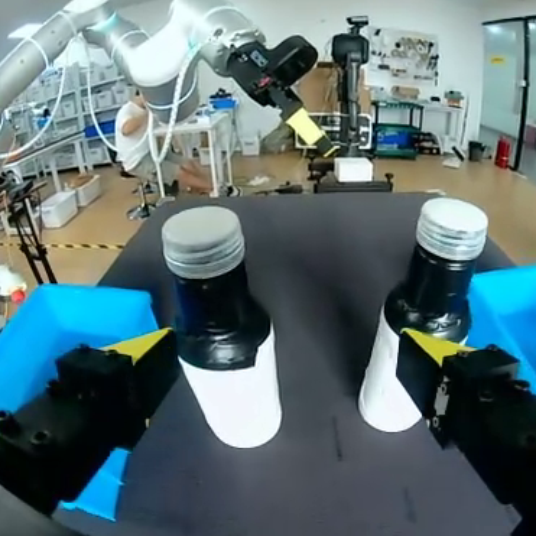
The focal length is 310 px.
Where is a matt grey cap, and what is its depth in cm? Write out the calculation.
Pixel: (204, 237)
Opposite edges: (163, 242), (243, 242)
Size in pixels = 243 - 163 = 80 px
True size ≈ 3.7 cm
Distance = focal length × true size / size in pixels = 310 × 3.7 / 80 = 14.3 cm
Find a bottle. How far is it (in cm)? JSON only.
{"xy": [428, 302], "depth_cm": 16.0}
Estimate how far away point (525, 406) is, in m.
0.046
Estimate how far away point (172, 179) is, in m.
2.243
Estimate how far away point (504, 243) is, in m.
1.895
